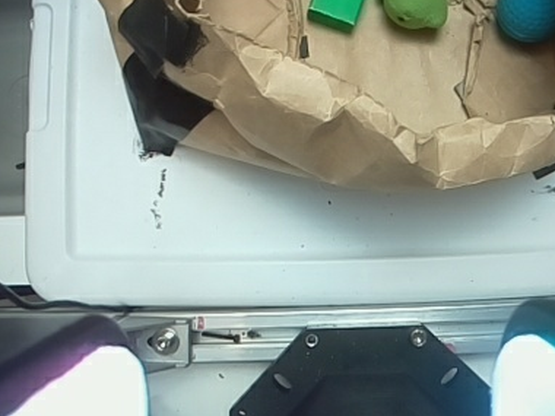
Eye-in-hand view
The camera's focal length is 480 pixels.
Query: How far is pixel x=431, y=22 from me, looking through this camera?
Result: 271 millimetres
Query: Where in the image can you see the blue ball?
Result: x=532, y=6
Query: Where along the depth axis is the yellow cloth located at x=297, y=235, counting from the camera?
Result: There isn't a yellow cloth in this view.
Query: Please determine how far apart pixel x=488, y=88 and pixel x=551, y=254 are.
Result: 109 millimetres
Query: Find the white lid and give the pixel.
Result: x=355, y=231
Query: quick check: the crumpled brown paper bowl located at x=341, y=117 or pixel x=95, y=91 closer to cam?
Result: the crumpled brown paper bowl located at x=341, y=117
